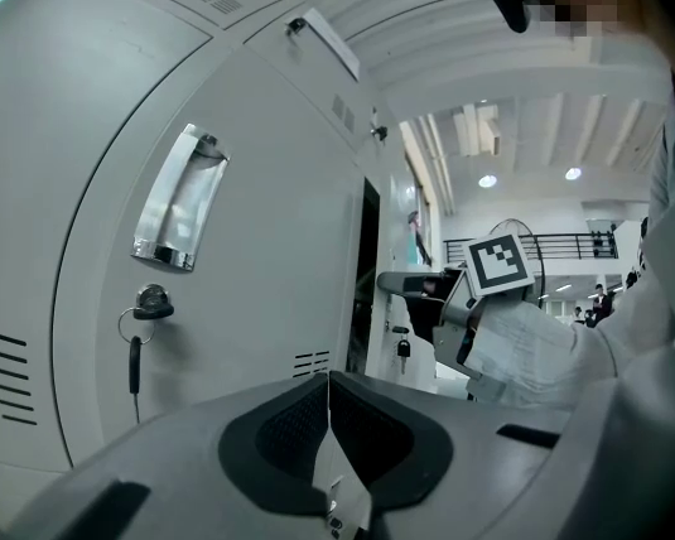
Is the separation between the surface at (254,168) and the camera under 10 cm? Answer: No.
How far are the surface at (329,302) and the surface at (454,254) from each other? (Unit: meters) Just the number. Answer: 5.89
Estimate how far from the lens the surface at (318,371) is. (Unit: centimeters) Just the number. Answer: 22
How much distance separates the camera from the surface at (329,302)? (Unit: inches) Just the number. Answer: 10
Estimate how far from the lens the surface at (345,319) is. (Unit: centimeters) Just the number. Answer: 27
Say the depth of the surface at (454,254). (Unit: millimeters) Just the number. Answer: 5060
